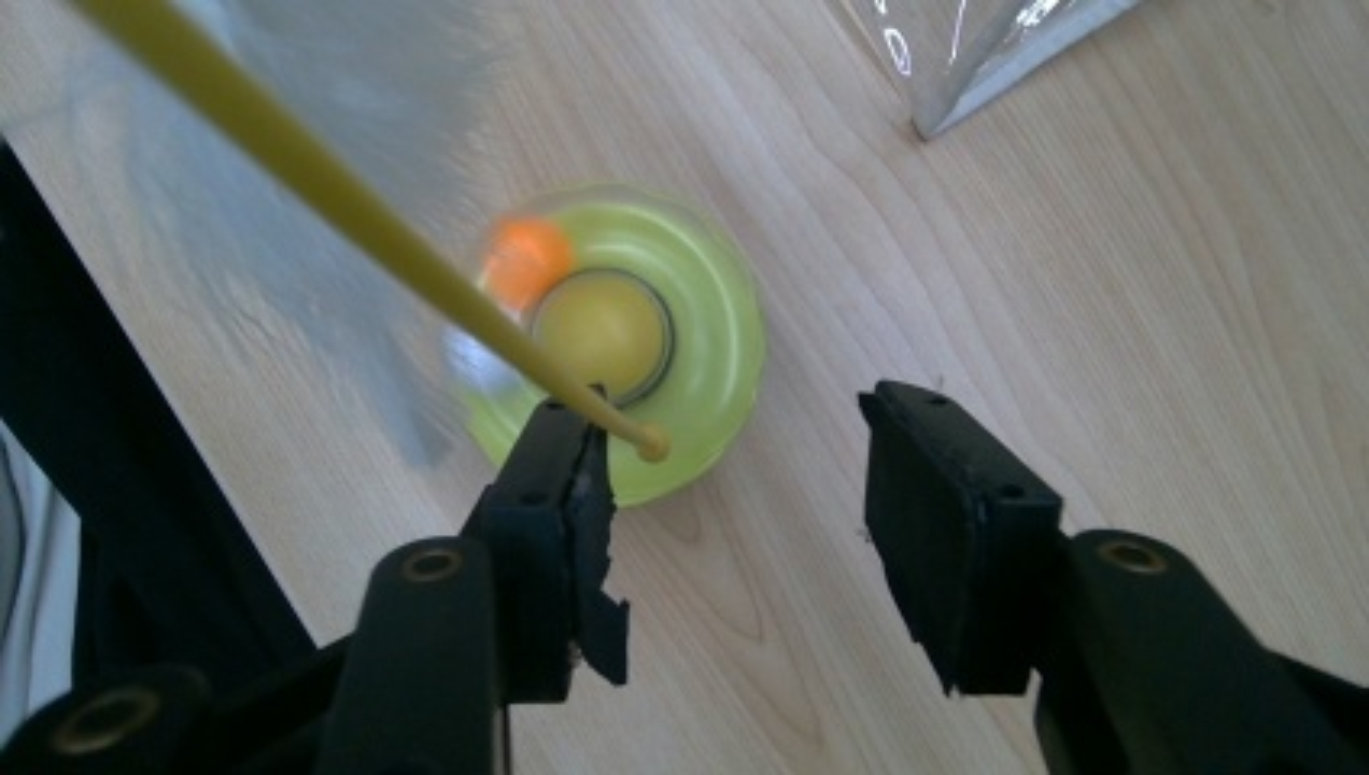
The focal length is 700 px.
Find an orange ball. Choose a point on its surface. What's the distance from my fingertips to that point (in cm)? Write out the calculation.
Where the fingertips would meet: at (738, 427), depth ≈ 11.2 cm
Orange ball: at (531, 259), depth ≈ 18.0 cm
Ahead = object depth − fingertip depth = 18.0 − 11.2 = 6.8 cm
Right of the fingertips ≈ -4.8 cm
Down from the fingertips ≈ -3.9 cm
Distance = √(ahead² + right² + down²) = √(6.8² + (-4.8)² + (-3.9)²) = 9.2 cm
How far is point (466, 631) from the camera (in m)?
0.061
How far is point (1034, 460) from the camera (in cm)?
25.1
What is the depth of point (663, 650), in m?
0.232
